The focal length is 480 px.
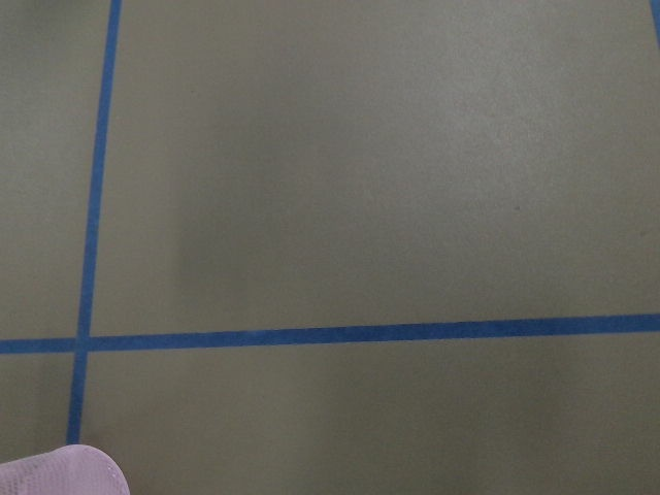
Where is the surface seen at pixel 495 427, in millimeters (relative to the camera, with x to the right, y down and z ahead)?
(92, 101, 264)

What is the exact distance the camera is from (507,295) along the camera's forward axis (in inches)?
10.90

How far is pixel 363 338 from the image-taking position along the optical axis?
0.286m

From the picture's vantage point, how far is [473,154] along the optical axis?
0.977 feet

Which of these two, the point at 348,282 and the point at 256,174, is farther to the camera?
the point at 256,174

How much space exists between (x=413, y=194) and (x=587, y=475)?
18.2 centimetres

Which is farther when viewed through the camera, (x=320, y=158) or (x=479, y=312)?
(x=320, y=158)

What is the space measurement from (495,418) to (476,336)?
0.045 meters

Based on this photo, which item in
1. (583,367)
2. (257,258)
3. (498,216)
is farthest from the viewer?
(257,258)

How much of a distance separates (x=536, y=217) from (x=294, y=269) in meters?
0.150

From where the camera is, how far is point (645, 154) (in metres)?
0.280

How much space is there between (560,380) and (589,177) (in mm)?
120

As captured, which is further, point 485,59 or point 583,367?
point 485,59

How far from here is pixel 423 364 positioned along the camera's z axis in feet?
0.908

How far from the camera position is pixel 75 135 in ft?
1.155

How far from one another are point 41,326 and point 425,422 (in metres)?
0.261

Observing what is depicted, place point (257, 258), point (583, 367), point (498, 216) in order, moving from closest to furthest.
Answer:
point (583, 367)
point (498, 216)
point (257, 258)

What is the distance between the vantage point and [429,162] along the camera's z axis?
0.302m

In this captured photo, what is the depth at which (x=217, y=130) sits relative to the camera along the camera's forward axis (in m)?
0.333

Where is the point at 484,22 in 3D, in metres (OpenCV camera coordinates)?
(0.102, -0.148, 0.315)

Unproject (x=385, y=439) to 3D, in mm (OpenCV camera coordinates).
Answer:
(31, 111, 272)

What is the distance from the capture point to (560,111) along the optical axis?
0.294 meters

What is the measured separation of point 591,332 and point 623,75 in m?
0.159
